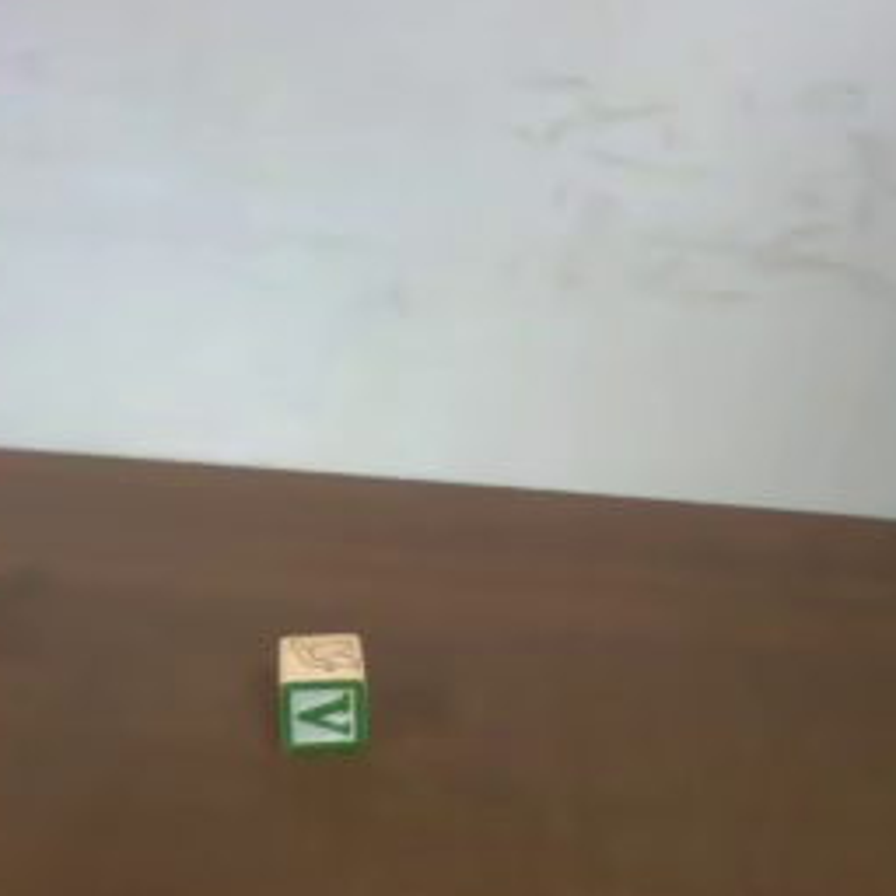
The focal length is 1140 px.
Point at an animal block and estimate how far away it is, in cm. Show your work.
Pixel: (320, 659)
Endpoints: (325, 635), (325, 750)
Size in the image = 750 - 635 = 115 px
True size ≈ 4.1 cm
Distance from the camera = focal length · true size / size in the image = 1140 · 4.1 / 115 = 40.6 cm
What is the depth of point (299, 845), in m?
0.36
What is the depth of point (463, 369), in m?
0.60
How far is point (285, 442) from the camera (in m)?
0.62
